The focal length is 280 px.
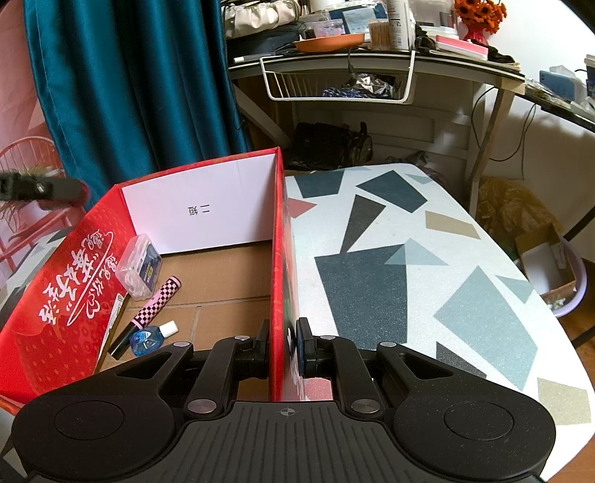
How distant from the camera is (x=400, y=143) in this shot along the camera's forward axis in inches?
37.92

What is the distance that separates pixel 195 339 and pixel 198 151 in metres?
0.444

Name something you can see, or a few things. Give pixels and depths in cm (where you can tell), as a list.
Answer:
- teal curtain (130, 93): 41.5 cm
- small blue bottle (151, 336): 24.8 cm
- pink checkered tube (156, 305): 28.6 cm
- wire basket (335, 82)
- clear plastic case (138, 266)

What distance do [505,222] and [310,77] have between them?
74.2cm

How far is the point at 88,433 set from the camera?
39mm

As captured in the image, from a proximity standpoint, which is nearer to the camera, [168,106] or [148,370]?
[148,370]

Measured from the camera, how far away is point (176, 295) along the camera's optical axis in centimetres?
30.7

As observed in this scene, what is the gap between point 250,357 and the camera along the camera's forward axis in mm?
90

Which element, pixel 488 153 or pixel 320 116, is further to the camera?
pixel 320 116

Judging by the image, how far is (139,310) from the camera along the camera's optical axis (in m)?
0.295

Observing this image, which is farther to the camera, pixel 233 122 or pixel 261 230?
pixel 233 122

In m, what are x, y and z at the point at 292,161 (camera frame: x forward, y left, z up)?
(0.869, -0.019, 0.321)

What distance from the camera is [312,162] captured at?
33.49 inches

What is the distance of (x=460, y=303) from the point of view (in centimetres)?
24.9

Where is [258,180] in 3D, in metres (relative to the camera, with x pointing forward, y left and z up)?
(0.311, 0.032, 0.091)

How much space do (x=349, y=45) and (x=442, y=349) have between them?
1.822 feet

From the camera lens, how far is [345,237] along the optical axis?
0.359 meters

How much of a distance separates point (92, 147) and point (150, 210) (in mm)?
319
